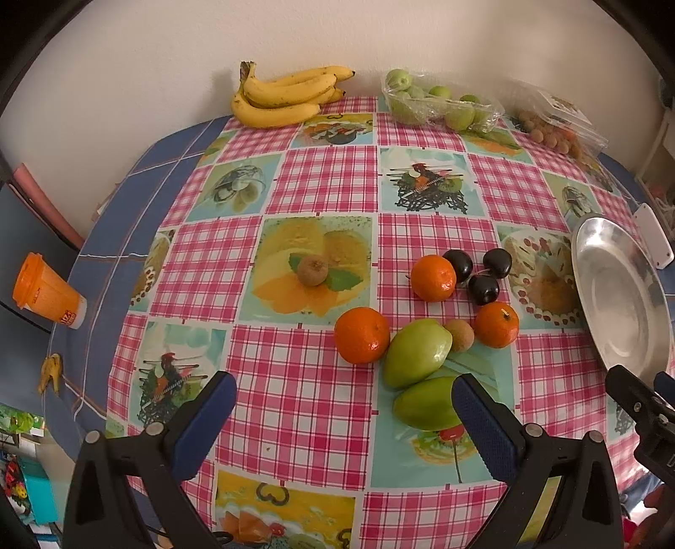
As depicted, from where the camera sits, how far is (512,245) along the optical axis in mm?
218

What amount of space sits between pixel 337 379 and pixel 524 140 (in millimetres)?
474

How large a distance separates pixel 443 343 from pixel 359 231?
13.3 centimetres

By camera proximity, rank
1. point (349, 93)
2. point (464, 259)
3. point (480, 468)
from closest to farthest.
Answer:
point (480, 468) < point (464, 259) < point (349, 93)

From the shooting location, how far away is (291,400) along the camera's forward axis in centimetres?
18.1

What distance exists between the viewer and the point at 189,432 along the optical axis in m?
0.065

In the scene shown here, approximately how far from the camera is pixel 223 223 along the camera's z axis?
265 millimetres

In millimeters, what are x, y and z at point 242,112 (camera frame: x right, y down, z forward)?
(-169, -315, 336)

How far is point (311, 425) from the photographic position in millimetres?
172

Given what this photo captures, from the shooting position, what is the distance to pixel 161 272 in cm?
25.2

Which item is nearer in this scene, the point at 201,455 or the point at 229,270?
the point at 201,455

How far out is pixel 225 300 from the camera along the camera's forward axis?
225 millimetres

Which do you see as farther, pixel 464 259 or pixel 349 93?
pixel 349 93

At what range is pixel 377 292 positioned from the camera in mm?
213

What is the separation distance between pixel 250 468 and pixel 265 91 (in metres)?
0.492

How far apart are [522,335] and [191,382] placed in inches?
11.44

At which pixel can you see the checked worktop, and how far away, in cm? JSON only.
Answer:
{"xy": [295, 380], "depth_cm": 18.9}

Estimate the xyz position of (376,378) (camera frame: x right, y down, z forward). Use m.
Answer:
(0.025, 0.060, 0.184)
